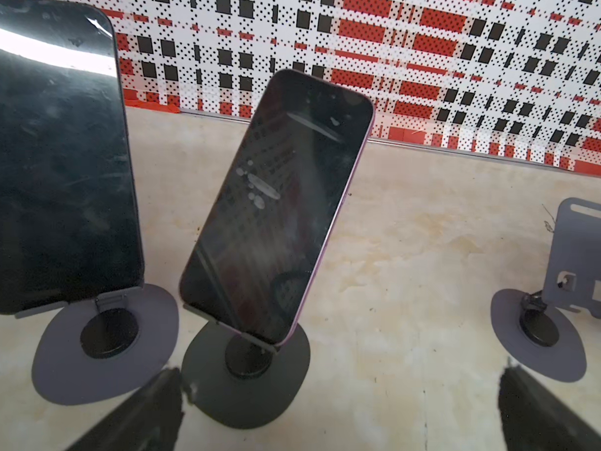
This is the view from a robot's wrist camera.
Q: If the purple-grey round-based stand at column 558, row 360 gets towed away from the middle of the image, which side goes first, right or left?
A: right
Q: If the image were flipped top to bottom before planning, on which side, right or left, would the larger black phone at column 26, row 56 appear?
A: left
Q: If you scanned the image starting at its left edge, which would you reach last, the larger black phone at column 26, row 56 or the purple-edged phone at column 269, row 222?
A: the purple-edged phone
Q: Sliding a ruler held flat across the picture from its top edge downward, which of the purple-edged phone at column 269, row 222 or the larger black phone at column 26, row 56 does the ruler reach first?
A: the larger black phone
